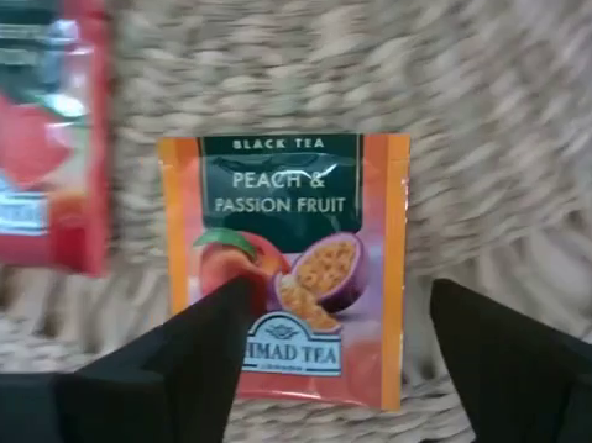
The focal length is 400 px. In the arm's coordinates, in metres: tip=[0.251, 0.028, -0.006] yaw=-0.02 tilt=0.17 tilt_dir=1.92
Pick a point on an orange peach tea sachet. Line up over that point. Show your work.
Orange peach tea sachet: at (284, 265)
Where the gripper would land: (341, 291)
Error right in the image ≈ -0.015 m
Error up in the image ≈ 0.008 m
Image right, in the arm's axes = (cos(yaw), sin(yaw)) = (cos(-0.02), sin(-0.02)) = (1.000, -0.020)
Image up, in the arm's axes = (-sin(yaw), cos(yaw)) = (0.020, 1.000)
Move = error right × image right + error up × image up = -0.015 × (1.000, -0.020) + 0.008 × (0.020, 1.000) = (-0.015, 0.008) m
Target = tip + move = (0.251, 0.028) + (-0.015, 0.008) = (0.236, 0.036) m
Length of the move = √((-0.015)² + 0.008²) = 0.017 m
Lined up before the move (within 0.02 m)? 0.017 < 0.02, so yes
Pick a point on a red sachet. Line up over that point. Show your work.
Red sachet: at (6, 135)
Where the gripper would land: (341, 291)
Error right in the image ≈ -0.093 m
Error up in the image ≈ 0.042 m
Image right, in the arm's axes = (cos(yaw), sin(yaw)) = (cos(-0.02), sin(-0.02)) = (1.000, -0.020)
Image up, in the arm's axes = (-sin(yaw), cos(yaw)) = (0.020, 1.000)
Move = error right × image right + error up × image up = -0.093 × (1.000, -0.020) + 0.042 × (0.020, 1.000) = (-0.092, 0.044) m
Target = tip + move = (0.251, 0.028) + (-0.092, 0.044) = (0.159, 0.072) m
Length of the move = √((-0.092)² + 0.044²) = 0.102 m
Lined up before the move (within 0.02 m)? 0.102 ≥ 0.02, so no
